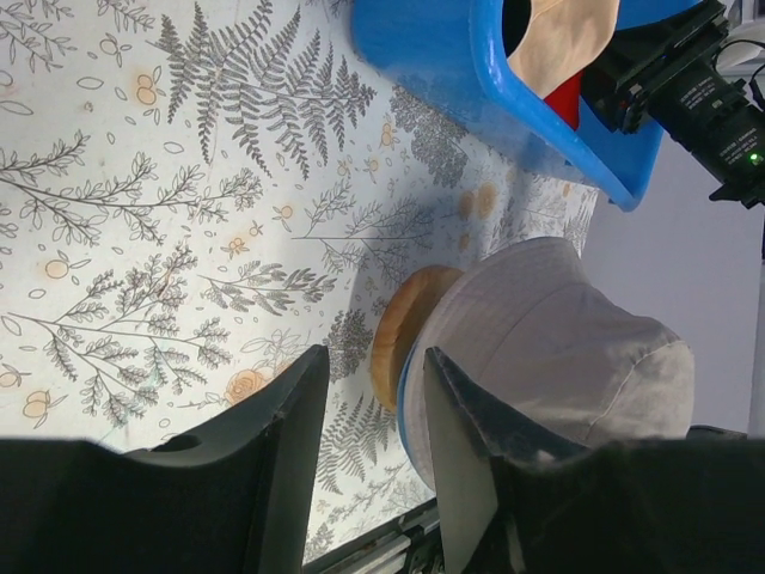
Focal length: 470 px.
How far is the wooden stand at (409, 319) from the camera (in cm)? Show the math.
Real size ≈ 12.8 cm
Edge pixels: (374, 391), (436, 266)
Size in pixels = √((436 - 374)² + (391 - 266)²) = 140 px
Distance from the camera = focal length × real size / size in pixels = 470 × 12.8 / 140 = 43.0 cm
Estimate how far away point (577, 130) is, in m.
0.530
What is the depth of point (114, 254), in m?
0.232
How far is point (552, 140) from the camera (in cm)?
30.1
